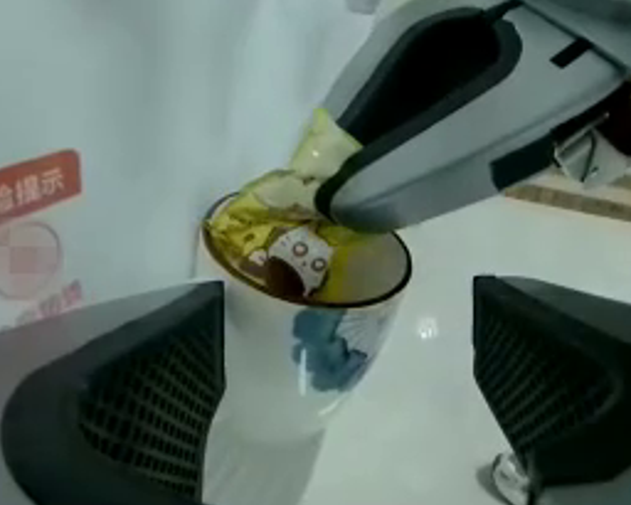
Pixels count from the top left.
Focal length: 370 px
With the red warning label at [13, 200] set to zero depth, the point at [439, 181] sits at 4.3 centimetres.
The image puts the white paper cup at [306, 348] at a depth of 11.1 centimetres.
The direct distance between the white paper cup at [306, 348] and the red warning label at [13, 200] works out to 8.1 centimetres.
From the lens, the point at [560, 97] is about 8.9 centimetres away.
